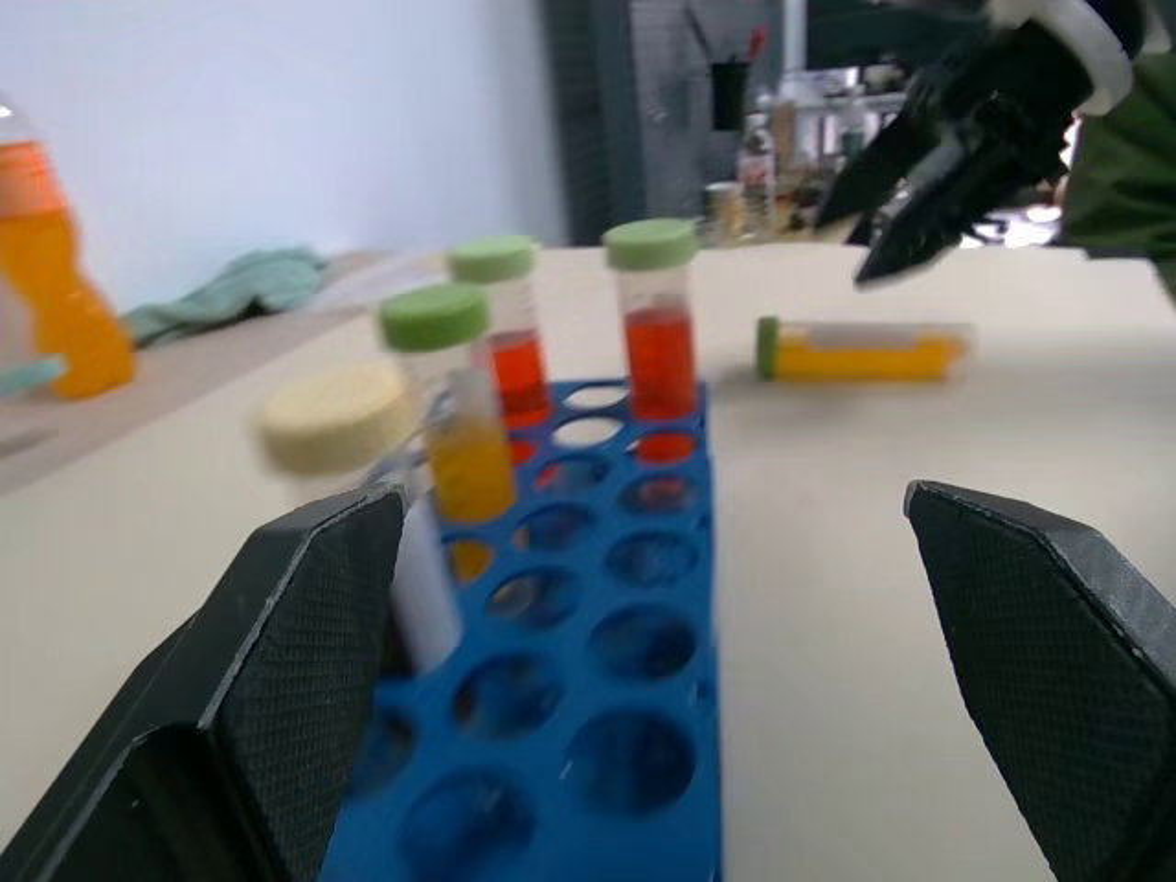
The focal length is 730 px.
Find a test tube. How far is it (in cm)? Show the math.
Position in the image: (500, 261)
Opposite edges: (490, 237), (506, 422)
Span in the image = √((506 − 490)² + (422 − 237)²) = 186 px
Actual span ≈ 7.6 cm
Distance = focal length × actual span ÷ span in the image = 730 × 7.6 ÷ 186 = 29.8 cm
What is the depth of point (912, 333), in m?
0.40
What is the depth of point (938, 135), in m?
0.32
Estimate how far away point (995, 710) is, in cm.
8.1
